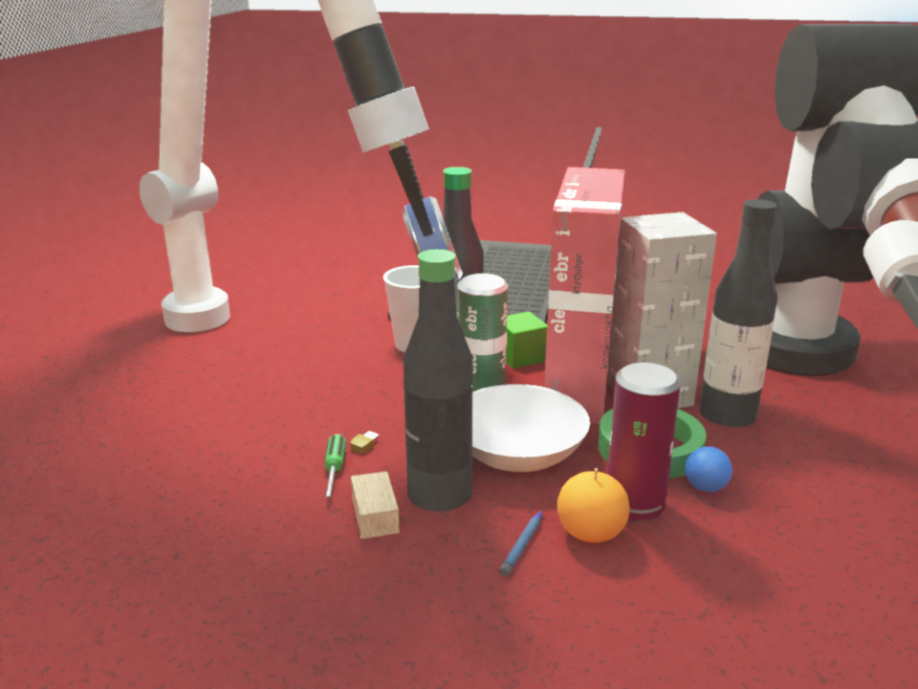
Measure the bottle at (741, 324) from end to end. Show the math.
True size ≈ 23.6 cm
Opposite edges: (727, 426), (760, 199)
Size in pixels = √((760 − 727)² + (426 − 199)²) = 229 px
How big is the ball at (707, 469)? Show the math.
True size ≈ 3.9 cm
Opposite edges: (686, 469), (731, 469)
Size in pixels = 731 − 686 = 45 px
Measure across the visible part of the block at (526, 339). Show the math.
True size ≈ 6.4 cm
Opposite edges: (526, 312), (526, 365)
Size in pixels = 365 − 312 = 53 px
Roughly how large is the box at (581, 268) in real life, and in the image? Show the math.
True size ≈ 24.8 cm
Opposite edges: (571, 397), (590, 168)
Size in pixels = √((590 − 571)² + (397 − 168)²) = 230 px
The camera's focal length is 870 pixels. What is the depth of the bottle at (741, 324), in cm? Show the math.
Depth = focal length × true size / size in pixels = 870 × 23.6 / 229 = 89.7 cm
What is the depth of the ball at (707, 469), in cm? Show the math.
Depth = focal length × true size / size in pixels = 870 × 3.9 / 45 = 75.4 cm
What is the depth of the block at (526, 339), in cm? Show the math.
Depth = focal length × true size / size in pixels = 870 × 6.4 / 53 = 105.1 cm
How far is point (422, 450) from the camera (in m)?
0.750
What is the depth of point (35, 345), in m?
1.079
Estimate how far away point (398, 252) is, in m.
1.386
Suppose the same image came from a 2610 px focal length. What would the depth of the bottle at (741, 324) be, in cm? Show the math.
Depth = focal length × true size / size in pixels = 2610 × 23.6 / 229 = 269.0 cm
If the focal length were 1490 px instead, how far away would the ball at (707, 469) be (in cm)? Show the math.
Depth = focal length × true size / size in pixels = 1490 × 3.9 / 45 = 129.1 cm
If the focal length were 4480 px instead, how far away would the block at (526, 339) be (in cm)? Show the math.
Depth = focal length × true size / size in pixels = 4480 × 6.4 / 53 = 541.0 cm
